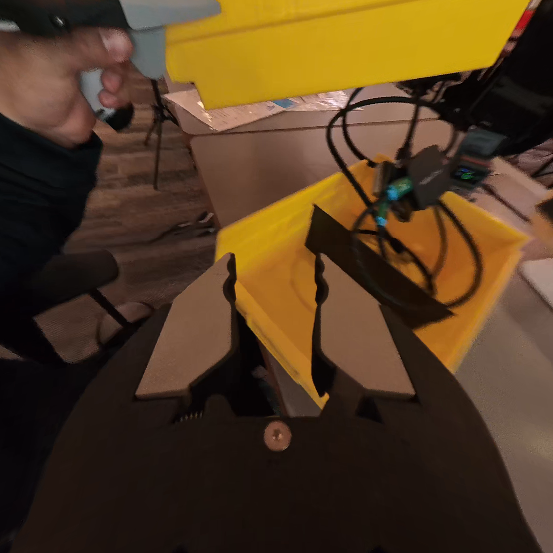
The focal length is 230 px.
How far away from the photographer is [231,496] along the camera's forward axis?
4.1 cm

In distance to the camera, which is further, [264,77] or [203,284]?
[264,77]

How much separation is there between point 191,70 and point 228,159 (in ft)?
0.922

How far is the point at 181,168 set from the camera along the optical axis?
1.647 meters

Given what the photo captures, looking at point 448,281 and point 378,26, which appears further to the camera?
point 448,281

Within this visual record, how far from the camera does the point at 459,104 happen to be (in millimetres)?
2142

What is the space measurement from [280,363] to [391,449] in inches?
7.75

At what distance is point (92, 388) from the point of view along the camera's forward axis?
0.062m

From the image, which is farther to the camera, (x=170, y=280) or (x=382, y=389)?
(x=170, y=280)

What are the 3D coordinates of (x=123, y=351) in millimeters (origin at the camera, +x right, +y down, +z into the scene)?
(-48, 24, 73)

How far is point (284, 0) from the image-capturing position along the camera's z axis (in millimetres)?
162

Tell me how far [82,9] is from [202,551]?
0.244 meters

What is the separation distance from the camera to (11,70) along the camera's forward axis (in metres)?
0.163

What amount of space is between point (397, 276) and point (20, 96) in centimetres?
35.9

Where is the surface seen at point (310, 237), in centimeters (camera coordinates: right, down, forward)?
(4.8, -5.6, 33.1)

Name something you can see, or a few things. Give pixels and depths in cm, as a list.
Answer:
- small black switch (431, 179): 26.6 cm
- black divider (374, 269): 26.6 cm

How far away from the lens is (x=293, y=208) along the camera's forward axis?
27.6cm

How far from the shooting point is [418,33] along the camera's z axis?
0.590 ft
